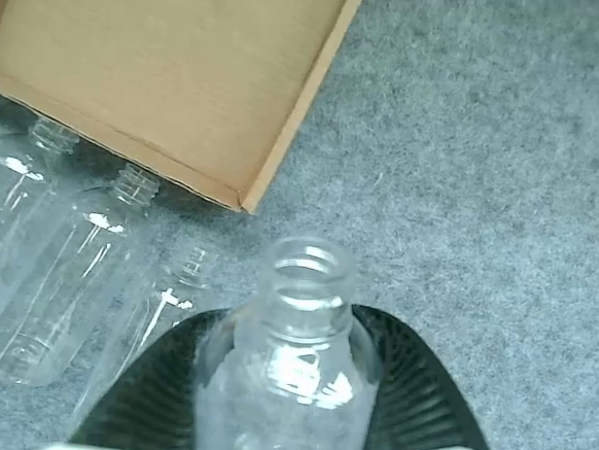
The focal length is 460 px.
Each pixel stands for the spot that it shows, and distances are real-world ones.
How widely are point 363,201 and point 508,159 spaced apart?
0.257ft

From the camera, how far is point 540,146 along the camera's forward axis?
23.9 centimetres

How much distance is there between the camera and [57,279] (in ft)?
0.805

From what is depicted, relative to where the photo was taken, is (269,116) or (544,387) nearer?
(269,116)

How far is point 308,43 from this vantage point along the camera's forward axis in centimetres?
23.0

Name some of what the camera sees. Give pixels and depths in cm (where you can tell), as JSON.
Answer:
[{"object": "clear bottle", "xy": [298, 383]}, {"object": "cardboard box", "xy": [176, 65], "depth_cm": 23.0}]

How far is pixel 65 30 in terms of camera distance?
227 millimetres

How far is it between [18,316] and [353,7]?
0.740 feet

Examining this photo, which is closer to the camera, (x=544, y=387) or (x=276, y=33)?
(x=276, y=33)

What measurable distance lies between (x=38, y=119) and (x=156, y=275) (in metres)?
0.091

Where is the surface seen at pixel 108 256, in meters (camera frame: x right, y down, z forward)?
(-0.099, 0.017, 0.244)

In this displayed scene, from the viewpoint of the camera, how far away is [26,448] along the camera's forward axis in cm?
25.8

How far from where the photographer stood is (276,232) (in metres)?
0.244

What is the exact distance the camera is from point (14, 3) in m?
0.224

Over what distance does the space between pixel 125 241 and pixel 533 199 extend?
0.706ft

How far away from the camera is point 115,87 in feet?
0.757

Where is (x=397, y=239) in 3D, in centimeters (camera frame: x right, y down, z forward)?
(5.2, 0.8, 24.5)

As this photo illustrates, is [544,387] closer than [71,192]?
No
